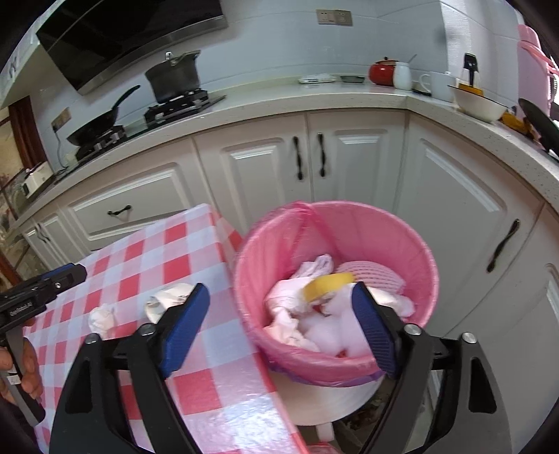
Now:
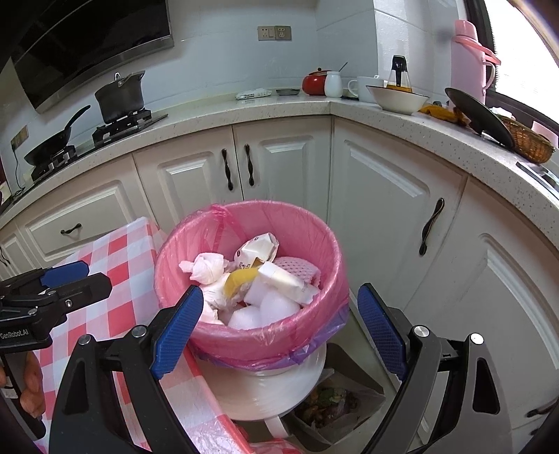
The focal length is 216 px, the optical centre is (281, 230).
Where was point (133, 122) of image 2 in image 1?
[189, 103]
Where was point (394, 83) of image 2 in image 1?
[467, 82]
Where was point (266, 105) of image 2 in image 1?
[341, 94]
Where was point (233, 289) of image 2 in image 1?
[314, 297]
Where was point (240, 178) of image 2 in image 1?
[311, 168]
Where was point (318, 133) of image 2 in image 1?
[392, 127]
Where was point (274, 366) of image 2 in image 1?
[351, 382]
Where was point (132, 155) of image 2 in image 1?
[192, 138]
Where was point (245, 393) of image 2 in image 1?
[304, 399]
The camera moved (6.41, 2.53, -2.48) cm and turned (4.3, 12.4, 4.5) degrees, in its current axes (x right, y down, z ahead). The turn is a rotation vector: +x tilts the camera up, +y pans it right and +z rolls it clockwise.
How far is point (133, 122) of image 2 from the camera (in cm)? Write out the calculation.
In image 1: (189, 103)
Lens distortion: too large to triangulate
Estimated depth ≈ 56.4 cm
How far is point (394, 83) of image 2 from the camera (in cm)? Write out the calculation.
In image 1: (467, 82)
Lens distortion: too large to triangulate
Estimated depth ≈ 49.2 cm
